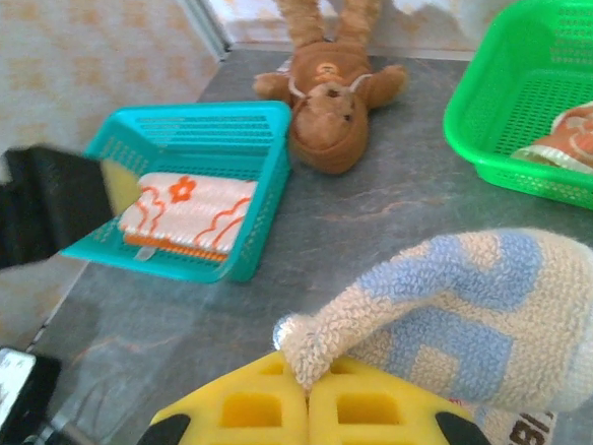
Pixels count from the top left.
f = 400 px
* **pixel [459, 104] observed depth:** 17.4 in
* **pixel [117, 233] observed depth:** 26.5 in
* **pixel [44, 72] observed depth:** 24.3 in
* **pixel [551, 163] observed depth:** 16.6 in
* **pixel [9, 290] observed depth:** 25.8 in
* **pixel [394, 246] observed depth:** 19.4 in
